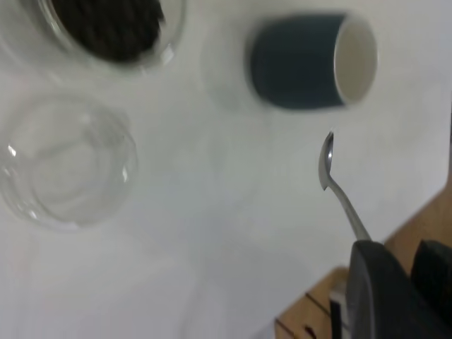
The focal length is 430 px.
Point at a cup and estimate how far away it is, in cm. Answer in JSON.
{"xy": [313, 61], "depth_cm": 35.8}
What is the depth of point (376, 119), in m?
0.614
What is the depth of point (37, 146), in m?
0.272
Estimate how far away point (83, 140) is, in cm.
29.3
